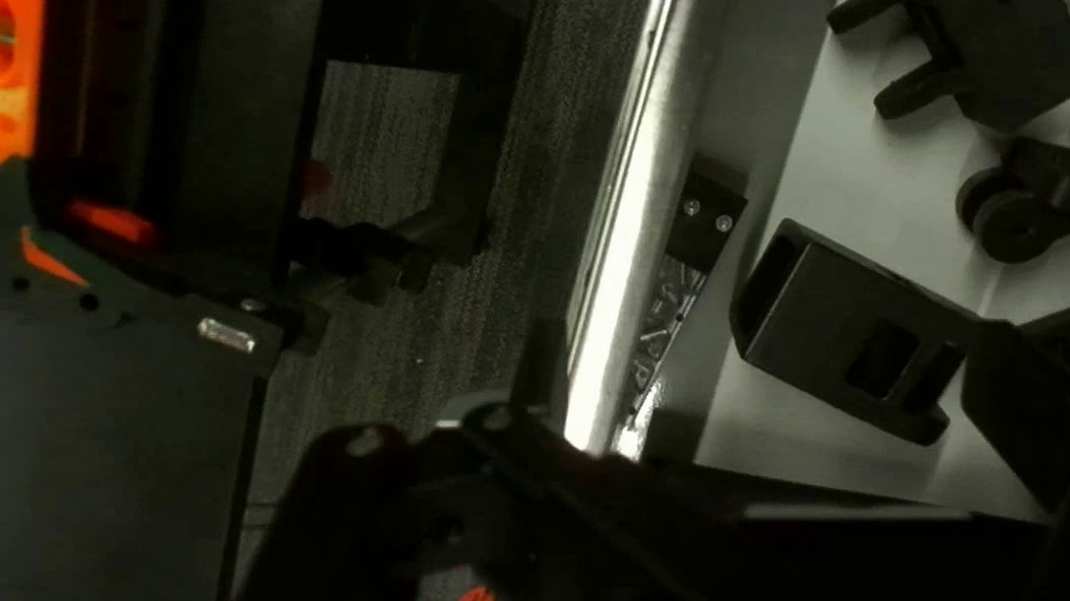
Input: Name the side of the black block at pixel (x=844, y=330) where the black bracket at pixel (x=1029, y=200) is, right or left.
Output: right
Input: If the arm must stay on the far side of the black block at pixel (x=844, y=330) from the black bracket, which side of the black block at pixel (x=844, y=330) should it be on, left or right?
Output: left
